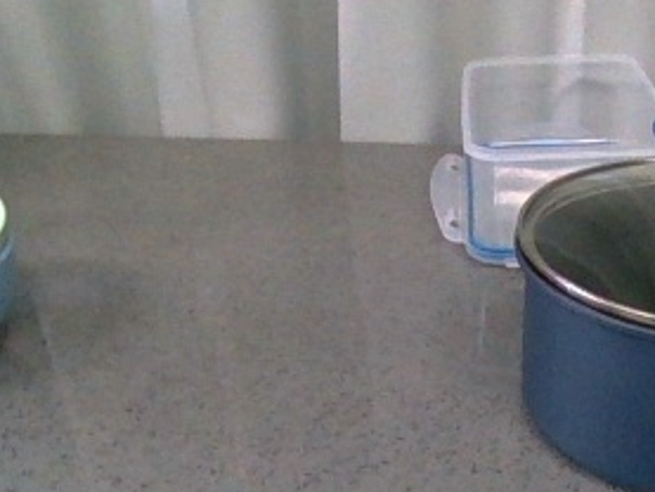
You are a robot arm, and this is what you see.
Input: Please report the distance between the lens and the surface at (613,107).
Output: Close to 74.2 centimetres.
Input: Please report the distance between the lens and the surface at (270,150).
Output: Close to 79.9 centimetres.
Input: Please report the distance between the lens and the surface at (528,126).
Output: Close to 76.9 centimetres.
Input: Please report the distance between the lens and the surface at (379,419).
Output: Close to 44.0 centimetres.
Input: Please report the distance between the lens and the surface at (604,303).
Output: Close to 34.4 centimetres.
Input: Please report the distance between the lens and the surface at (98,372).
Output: Close to 50.0 centimetres.
